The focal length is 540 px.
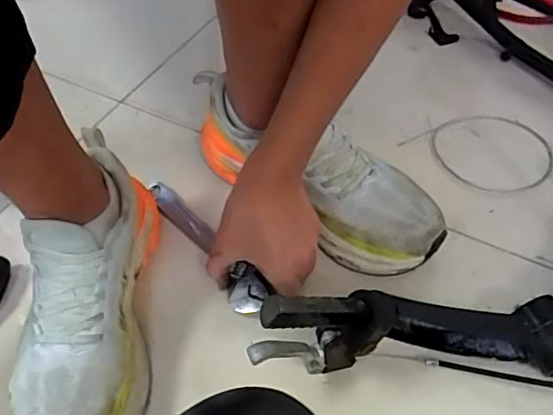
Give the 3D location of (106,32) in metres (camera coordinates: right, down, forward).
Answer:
(-0.301, -0.311, 0.951)

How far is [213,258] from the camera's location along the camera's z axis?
46.8 cm

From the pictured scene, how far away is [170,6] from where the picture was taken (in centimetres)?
96.8

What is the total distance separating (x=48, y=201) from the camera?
378mm

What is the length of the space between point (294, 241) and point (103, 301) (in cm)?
15.9

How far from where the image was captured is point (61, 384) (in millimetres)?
387

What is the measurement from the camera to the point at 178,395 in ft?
1.471

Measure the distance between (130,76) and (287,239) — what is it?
24.87 inches

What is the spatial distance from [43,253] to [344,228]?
0.250 metres

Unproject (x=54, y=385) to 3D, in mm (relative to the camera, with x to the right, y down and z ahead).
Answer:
(-161, 129, 387)

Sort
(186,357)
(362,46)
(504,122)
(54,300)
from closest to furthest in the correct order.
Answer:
(362,46)
(54,300)
(186,357)
(504,122)

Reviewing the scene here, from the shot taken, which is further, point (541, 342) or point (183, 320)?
point (183, 320)

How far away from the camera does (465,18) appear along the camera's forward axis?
2.285 feet

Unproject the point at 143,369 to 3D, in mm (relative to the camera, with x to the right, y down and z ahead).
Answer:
(-109, 133, 442)

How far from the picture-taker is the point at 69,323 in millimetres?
402

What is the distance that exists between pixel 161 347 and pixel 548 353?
31.4 cm

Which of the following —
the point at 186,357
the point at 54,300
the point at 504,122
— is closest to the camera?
the point at 54,300

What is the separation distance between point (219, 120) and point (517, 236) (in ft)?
1.076

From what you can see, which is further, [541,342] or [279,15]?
[541,342]

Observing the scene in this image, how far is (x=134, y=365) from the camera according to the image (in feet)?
1.414

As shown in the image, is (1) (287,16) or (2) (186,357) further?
(2) (186,357)

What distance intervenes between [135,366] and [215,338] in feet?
0.249

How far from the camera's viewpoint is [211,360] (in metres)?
0.467
